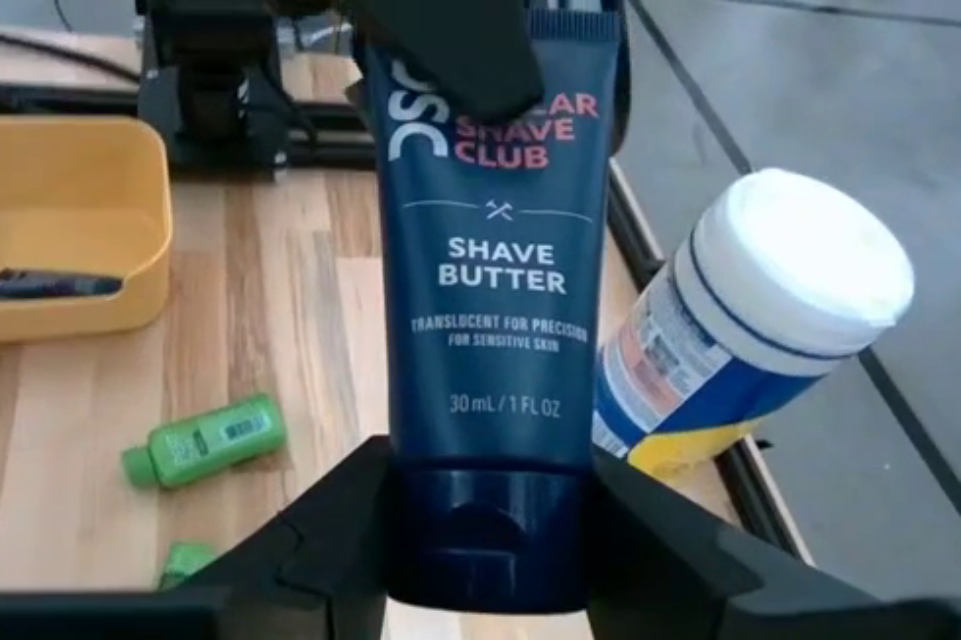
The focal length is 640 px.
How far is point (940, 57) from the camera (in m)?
3.439
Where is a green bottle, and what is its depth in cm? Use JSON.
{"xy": [230, 434], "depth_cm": 40.0}
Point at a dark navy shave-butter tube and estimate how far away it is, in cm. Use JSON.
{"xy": [491, 189], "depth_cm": 9.5}
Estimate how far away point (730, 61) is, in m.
2.930
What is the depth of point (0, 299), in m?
0.426
